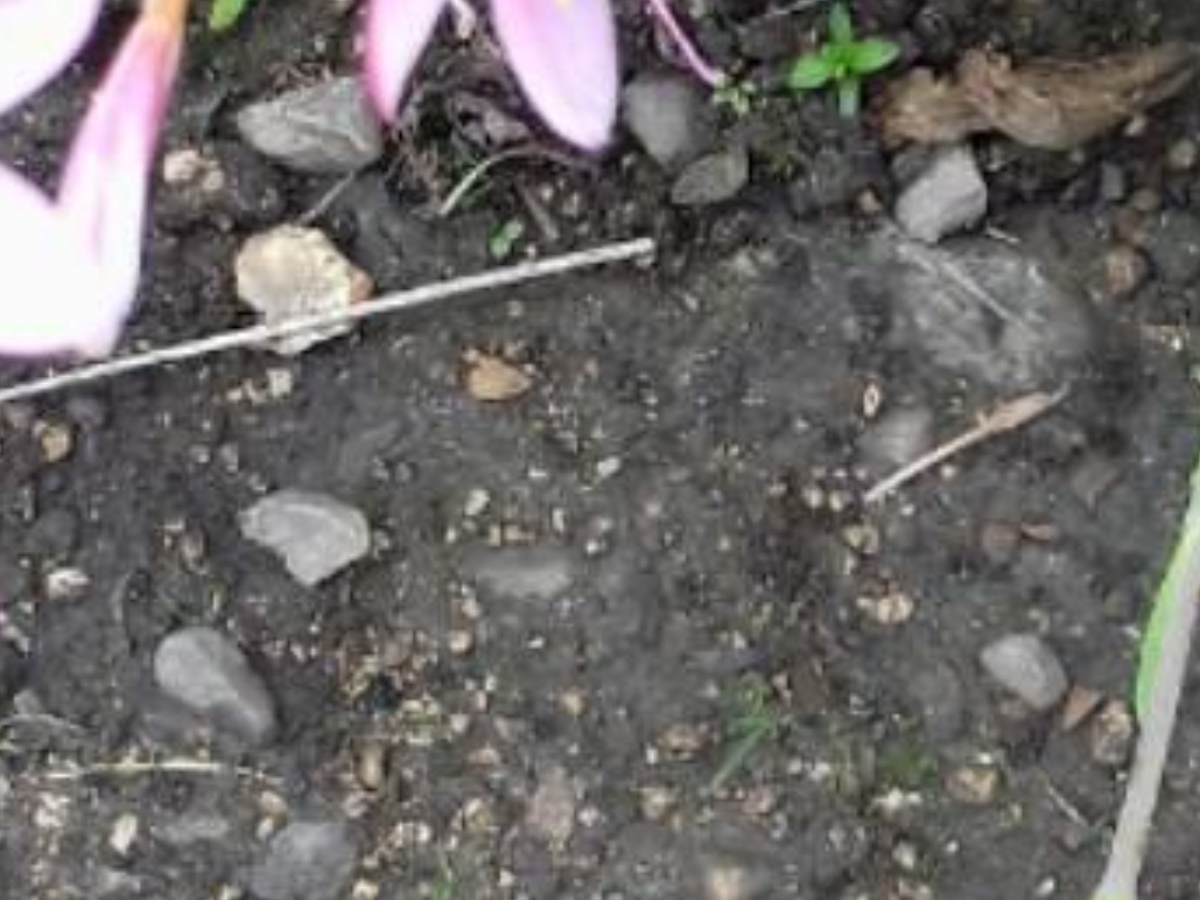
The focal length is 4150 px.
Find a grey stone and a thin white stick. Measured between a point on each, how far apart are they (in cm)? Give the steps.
Grey stone: pixel (984, 313), depth ≈ 51.8 cm
Thin white stick: pixel (295, 323), depth ≈ 51.5 cm
Difference across the image ≈ 8.6 cm
Depth difference = 51.8 − 51.5 = 0.3 cm
Distance = √(difference across the image² + depth difference²) = √(8.6² + 0.3²) = 8.6 cm
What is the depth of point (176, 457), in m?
0.51
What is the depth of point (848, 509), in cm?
51.5
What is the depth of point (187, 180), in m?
0.52
